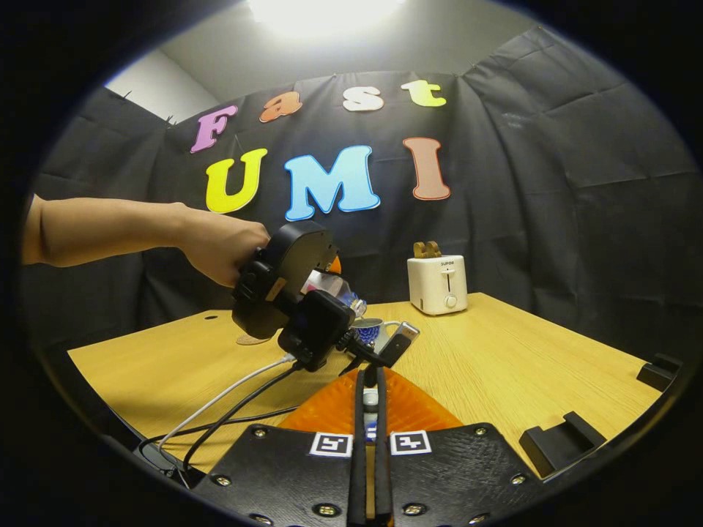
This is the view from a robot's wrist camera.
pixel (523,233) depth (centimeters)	66.0
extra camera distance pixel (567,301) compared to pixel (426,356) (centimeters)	16.2
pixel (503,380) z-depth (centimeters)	21.0
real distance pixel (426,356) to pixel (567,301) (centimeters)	59.1
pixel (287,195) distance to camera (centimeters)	81.5
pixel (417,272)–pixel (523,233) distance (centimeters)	45.1
